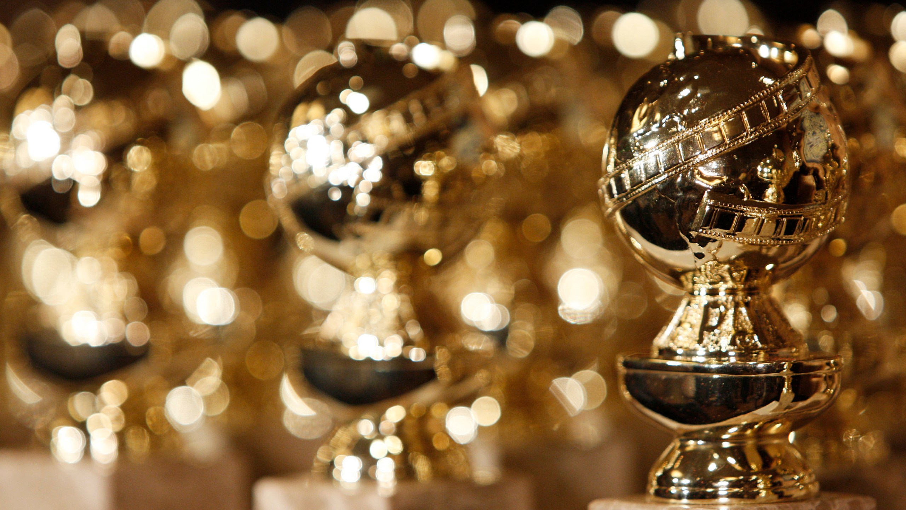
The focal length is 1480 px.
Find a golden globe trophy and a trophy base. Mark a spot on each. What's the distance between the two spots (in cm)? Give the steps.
Golden globe trophy: pixel (726, 246), depth ≈ 47.6 cm
Trophy base: pixel (784, 505), depth ≈ 47.5 cm
Gap in the image plane ≈ 8.5 cm
Depth gap = 47.6 - 47.5 = 0.1 cm
Distance = sqrt(gap in the image plane^2 + depth gap^2) = sqrt(8.5^2 + 0.1^2) = 8.5 cm
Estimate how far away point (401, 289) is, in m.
0.601
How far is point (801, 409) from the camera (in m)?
0.483
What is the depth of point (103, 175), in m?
0.688
